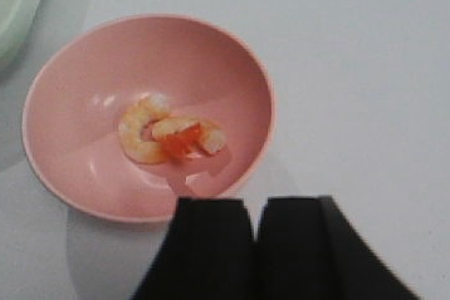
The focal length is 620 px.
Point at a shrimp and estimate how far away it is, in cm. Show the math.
Pixel: (151, 109)
Opposite edges: (142, 162), (144, 97)
Apparent span = sqrt((144 - 142)**2 + (162 - 97)**2) = 65 px
True span ~ 4.0 cm
Depth = focal length * true span / apparent span = 620 * 4.0 / 65 = 38.2 cm
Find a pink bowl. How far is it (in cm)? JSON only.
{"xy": [185, 59], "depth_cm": 38.1}
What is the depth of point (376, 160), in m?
0.383
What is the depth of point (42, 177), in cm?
30.5
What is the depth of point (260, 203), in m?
0.362
